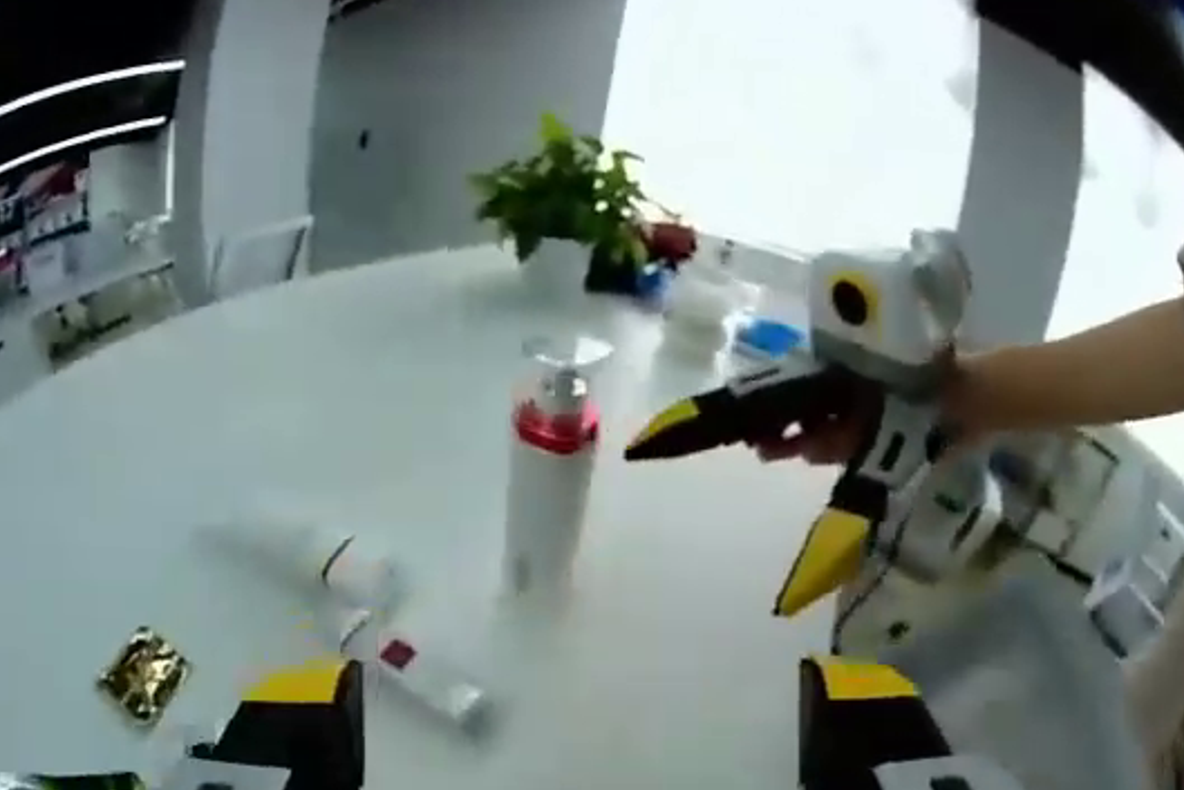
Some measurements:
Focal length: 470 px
> What's the actual width across the white pump bottle @ <547, 484>? No need to be exact. Use a full sentence.
To grasp the white pump bottle @ <547, 484>, the gripper must open about 4 cm.
> Please tell me the depth of the potted plant as seen from the camera. No need to be exact. Use a full sentence.
The scene depth at the potted plant is 81 cm.
> Seen from the camera, which is farther off, the slim white tube or the smaller white bottle @ <307, 551>? Use a full sentence.
Of the slim white tube and the smaller white bottle @ <307, 551>, the one with the larger depth is the smaller white bottle.
> please estimate depth for the white pump bottle @ <547, 484>
No need to be exact. Use a full sentence.
The z-distance from the camera to the white pump bottle @ <547, 484> is 25 cm.
